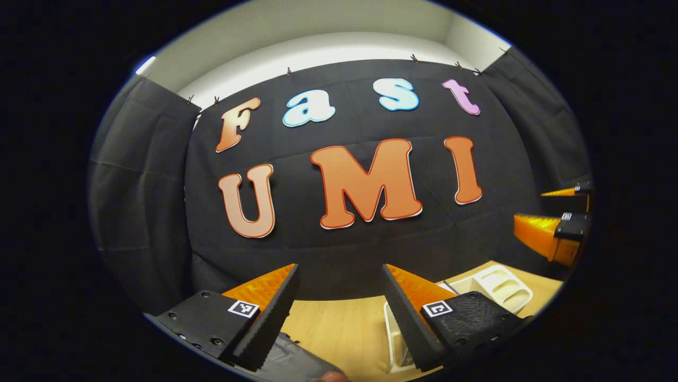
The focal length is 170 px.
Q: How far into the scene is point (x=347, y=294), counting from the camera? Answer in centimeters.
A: around 62 cm
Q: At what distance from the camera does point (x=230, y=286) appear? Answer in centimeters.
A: around 68 cm
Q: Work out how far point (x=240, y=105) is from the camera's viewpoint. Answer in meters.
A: around 0.68 m
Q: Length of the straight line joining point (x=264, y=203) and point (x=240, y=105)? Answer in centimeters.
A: around 63 cm
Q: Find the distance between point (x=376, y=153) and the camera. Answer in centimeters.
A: around 60 cm
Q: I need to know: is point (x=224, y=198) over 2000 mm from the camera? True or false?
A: false
